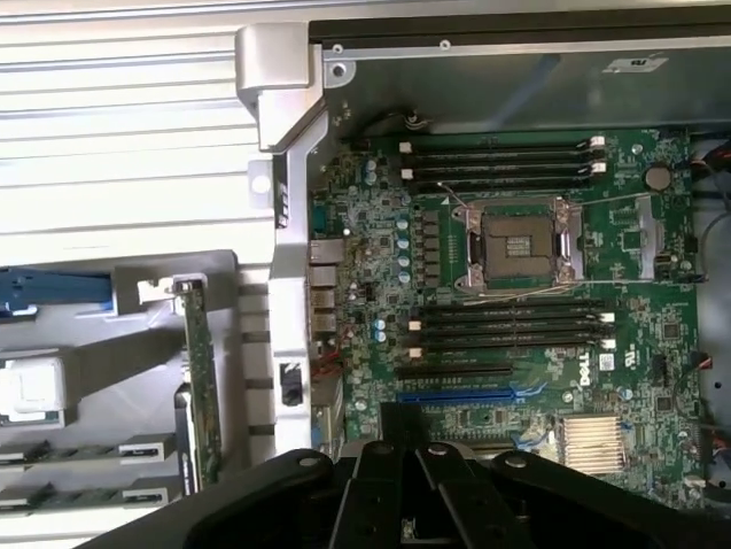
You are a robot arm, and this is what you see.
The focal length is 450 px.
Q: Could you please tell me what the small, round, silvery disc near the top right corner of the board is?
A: It looks like a coin cell battery.
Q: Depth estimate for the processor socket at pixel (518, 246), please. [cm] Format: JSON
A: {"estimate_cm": 35.7}
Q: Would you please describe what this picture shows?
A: A black gripper reaches over an open Dell computer case with a green motherboard inside, beside a grey surface holding some computer parts.
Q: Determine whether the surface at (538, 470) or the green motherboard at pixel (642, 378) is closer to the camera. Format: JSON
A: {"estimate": "surface at (538, 470)"}
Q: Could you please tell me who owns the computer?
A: Sorry, the photo can't tell me that.
